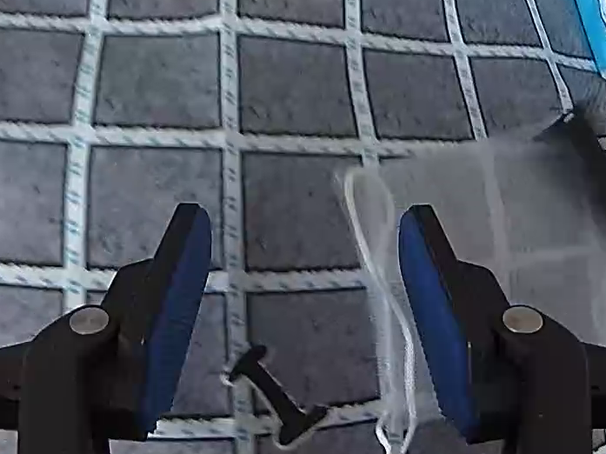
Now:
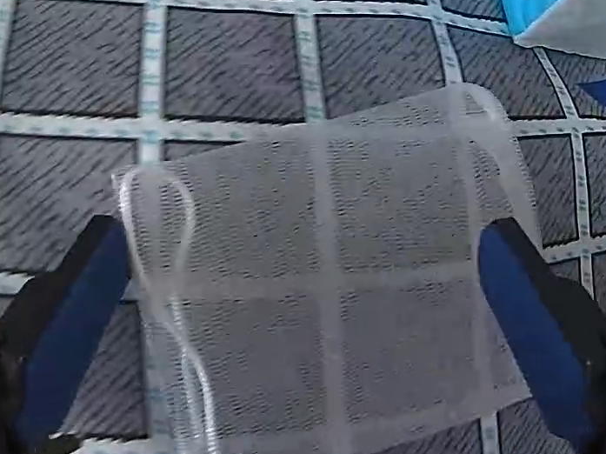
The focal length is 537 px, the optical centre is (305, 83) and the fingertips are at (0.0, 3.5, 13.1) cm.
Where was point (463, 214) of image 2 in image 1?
[581, 208]
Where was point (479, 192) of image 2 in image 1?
[588, 192]
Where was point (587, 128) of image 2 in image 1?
out of view
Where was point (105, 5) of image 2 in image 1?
[314, 45]
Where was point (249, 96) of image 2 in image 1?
[434, 120]
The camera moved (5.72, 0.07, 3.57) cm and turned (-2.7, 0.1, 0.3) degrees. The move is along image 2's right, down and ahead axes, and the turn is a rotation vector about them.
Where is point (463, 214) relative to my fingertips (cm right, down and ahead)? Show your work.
In image 1: (581, 208)
Lens distortion: too large to triangulate
Depth by eye ≈ 14.0 cm
Right of the camera ≈ 4.3 cm
Down from the camera ≈ 3.6 cm
Offset = (right, down, depth) - fingertips = (4.3, 3.6, 14.0) - (0.0, 3.5, 13.1) = (4.3, 0.1, 0.9) cm
Between the fingers? maybe
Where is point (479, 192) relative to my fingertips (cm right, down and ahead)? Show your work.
In image 1: (588, 192)
Lens distortion: too large to triangulate
Depth by eye ≈ 14.4 cm
Right of the camera ≈ 4.9 cm
Down from the camera ≈ 3.1 cm
Offset = (right, down, depth) - fingertips = (4.9, 3.1, 14.4) - (0.0, 3.5, 13.1) = (4.9, -0.4, 1.3) cm
Between the fingers? maybe
